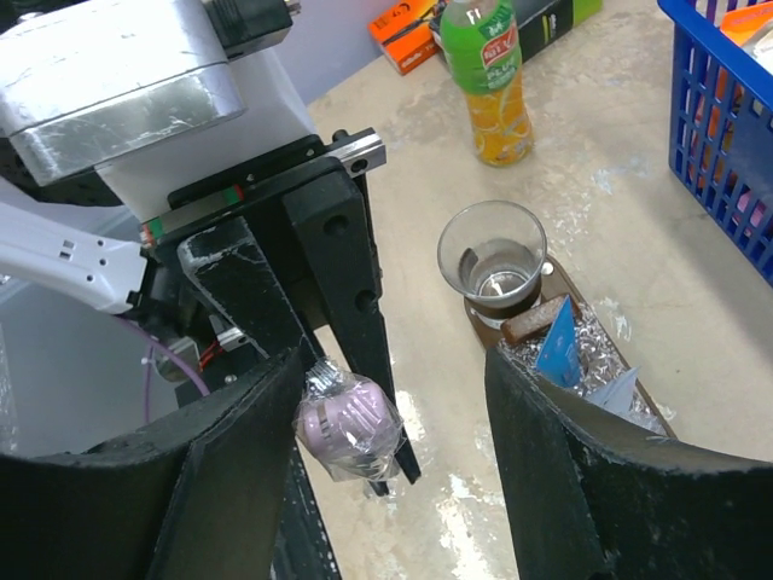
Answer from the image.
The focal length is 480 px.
What lateral offset do the fingertips have to make up to be aligned with the blue divided bin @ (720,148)?
24.8 cm to the right

Quick one: depth of the blue divided bin?
35.7 cm

